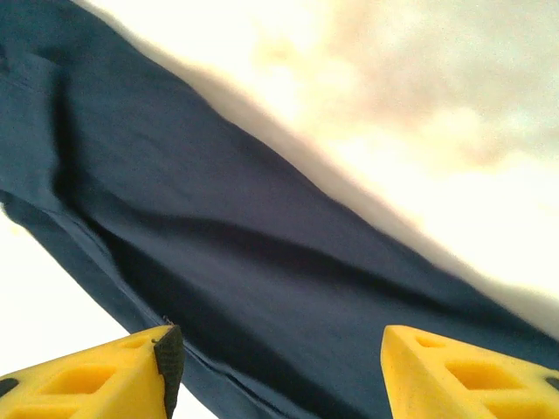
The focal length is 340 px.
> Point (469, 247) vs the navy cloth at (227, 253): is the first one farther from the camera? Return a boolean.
False
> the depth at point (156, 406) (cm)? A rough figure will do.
8 cm.
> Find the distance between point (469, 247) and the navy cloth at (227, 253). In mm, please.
126 mm.
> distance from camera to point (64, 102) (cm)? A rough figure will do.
22 cm.
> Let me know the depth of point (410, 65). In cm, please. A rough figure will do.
16 cm.
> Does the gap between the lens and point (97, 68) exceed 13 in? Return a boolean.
False
